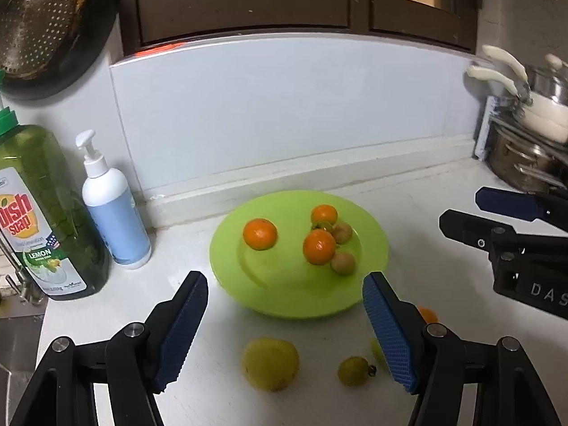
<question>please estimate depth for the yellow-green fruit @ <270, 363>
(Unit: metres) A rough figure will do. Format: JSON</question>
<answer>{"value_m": 0.19}</answer>
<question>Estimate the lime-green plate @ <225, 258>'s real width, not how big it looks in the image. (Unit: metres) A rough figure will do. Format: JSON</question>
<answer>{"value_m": 0.21}</answer>
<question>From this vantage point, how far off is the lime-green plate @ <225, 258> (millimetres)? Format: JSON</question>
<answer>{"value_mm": 317}</answer>
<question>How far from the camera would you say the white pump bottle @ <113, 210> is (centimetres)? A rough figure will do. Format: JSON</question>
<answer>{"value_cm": 26}</answer>
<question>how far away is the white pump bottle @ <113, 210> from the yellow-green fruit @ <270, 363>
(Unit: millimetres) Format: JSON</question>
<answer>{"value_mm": 228}</answer>
